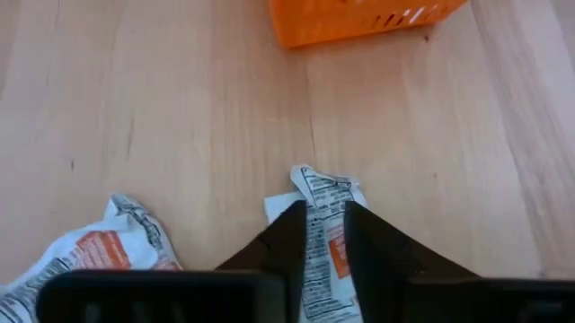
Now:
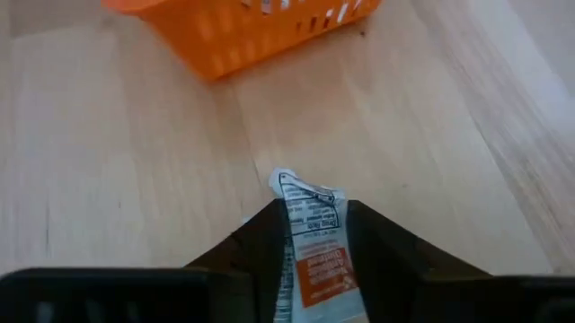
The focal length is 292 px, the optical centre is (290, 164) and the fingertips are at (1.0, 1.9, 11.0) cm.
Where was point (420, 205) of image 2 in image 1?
[442, 195]
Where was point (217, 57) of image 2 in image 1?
[304, 29]
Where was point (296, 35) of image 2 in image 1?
[371, 26]
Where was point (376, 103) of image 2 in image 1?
[426, 101]
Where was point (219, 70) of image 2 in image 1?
[300, 40]
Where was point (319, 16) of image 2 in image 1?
[397, 14]
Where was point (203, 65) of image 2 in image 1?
[288, 31]
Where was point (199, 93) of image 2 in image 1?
[276, 56]
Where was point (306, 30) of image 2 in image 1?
[381, 24]
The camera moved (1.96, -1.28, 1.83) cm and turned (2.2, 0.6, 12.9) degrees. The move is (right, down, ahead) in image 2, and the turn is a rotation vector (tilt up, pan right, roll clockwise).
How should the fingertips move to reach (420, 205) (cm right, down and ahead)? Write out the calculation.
Match in image 1: (442, 195)
Lens distortion: small
Without the rotation = (442, 195) rotated by (-2.2, -0.6, -12.9) degrees = (443, 172)
Shift in y = 172 - 205 = -33 px
Pixels from centre = 172 - 164 = 8 px
Depth = (focal length × move down - pixels from centre × move ahead) / shift = (292 × (-1.28) - 8 × 1.83) / (-33) = (-373.76 - 14.64) / (-33) = -388.4 / (-33) = 11.8 cm
Right of the camera = (x - centre x) × depth / focal length = (420 - 290) × 11.8 / 292 = 5.3 cm
Down from the camera = (y - centre y) × depth / focal length = (205 - 164) × 11.8 / 292 = 1.7 cm
From the fingertips = (right, down, depth) - fingertips = (5.3, 1.7, 11.8) - (1.0, 1.9, 11.0) = (4.3, -0.2, 0.8) cm
Between the fingers? maybe
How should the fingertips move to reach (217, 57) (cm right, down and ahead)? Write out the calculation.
Match in image 1: (304, 29)
Lens distortion: small
Without the rotation = (304, 29) rotated by (-2.2, -0.6, -12.9) degrees = (272, 43)
Shift in x = 272 - 217 = 55 px
Pixels from centre = 272 - 290 = -18 px
Depth = (focal length × move right - pixels from centre × move ahead) / shift = (292 × 1.96 - (-18) × 1.83) / 55 = (572.32 - (-32.94)) / 55 = 605.26 / 55 = 11.0 cm
Right of the camera = (x - centre x) × depth / focal length = (217 - 290) × 11.0 / 292 = -2.8 cm
Down from the camera = (y - centre y) × depth / focal length = (57 - 164) × 11.0 / 292 = -4.0 cm
From the fingertips = (right, down, depth) - fingertips = (-2.8, -4.0, 11.0) - (1.0, 1.9, 11.0) = (-3.8, -5.9, 0.0) cm
Between the fingers? no
